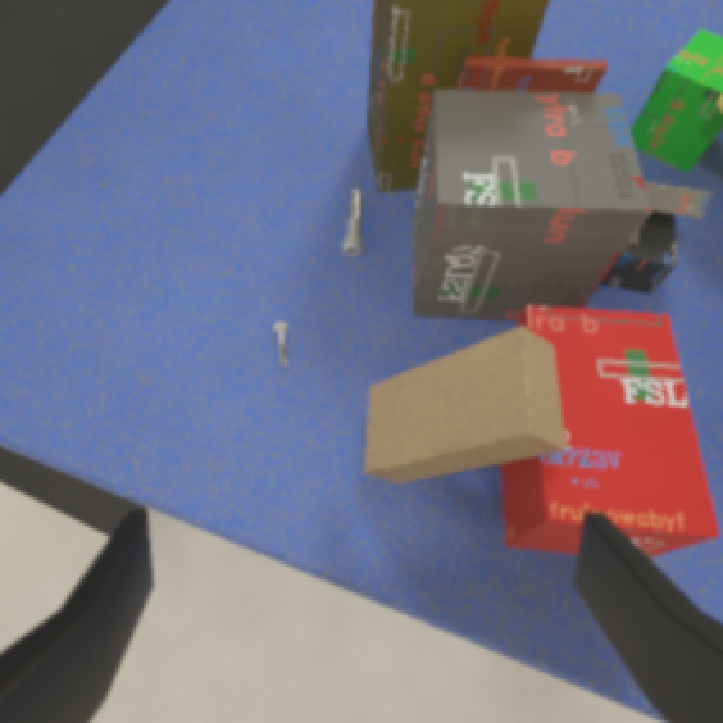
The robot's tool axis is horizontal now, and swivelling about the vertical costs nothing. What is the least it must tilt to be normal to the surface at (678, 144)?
0°.

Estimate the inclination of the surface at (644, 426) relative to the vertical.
90°.

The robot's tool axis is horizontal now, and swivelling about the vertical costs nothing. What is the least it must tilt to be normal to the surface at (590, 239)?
0°.

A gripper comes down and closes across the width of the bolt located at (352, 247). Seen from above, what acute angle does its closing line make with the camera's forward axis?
87°.

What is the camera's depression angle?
63°.

